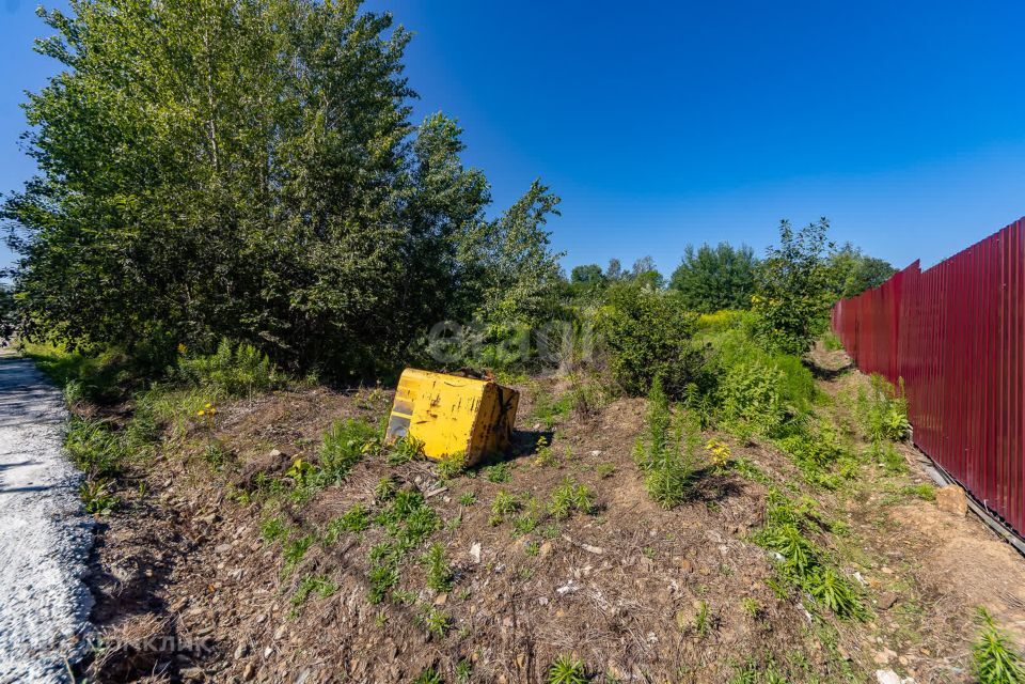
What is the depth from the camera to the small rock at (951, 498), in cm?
356.1
